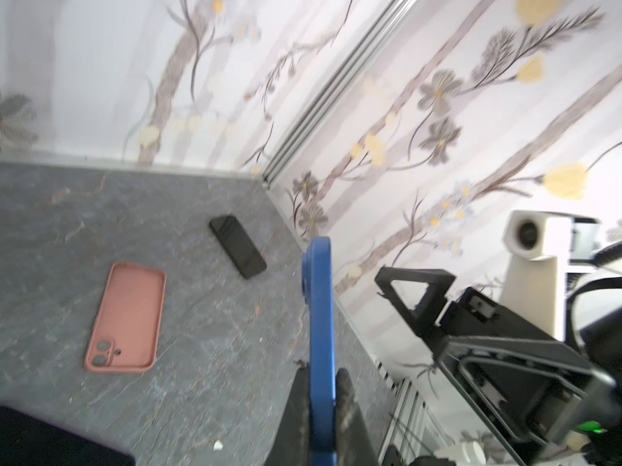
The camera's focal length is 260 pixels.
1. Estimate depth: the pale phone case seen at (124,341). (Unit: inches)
Somewhere near 13.7 inches.
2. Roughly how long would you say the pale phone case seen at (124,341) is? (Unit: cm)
15.0 centimeters or so.
